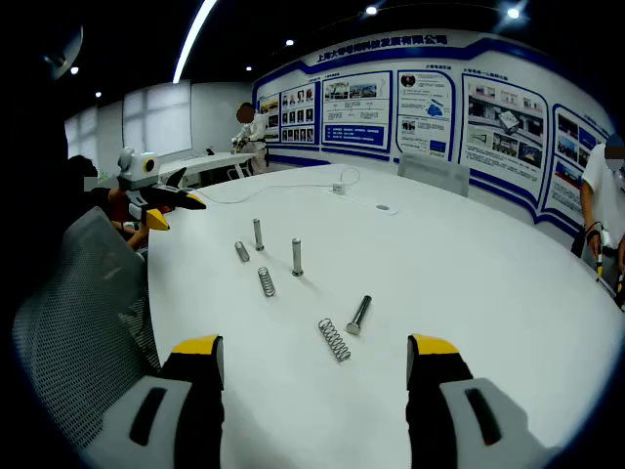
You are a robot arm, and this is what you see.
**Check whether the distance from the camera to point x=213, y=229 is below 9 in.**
No.

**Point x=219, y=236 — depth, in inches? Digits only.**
16.0

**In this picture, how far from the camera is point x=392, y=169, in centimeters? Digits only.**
228.0

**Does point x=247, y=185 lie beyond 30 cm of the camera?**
Yes.

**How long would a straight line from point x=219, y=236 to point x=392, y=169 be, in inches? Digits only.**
92.5

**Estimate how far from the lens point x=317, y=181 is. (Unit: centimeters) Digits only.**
84.2

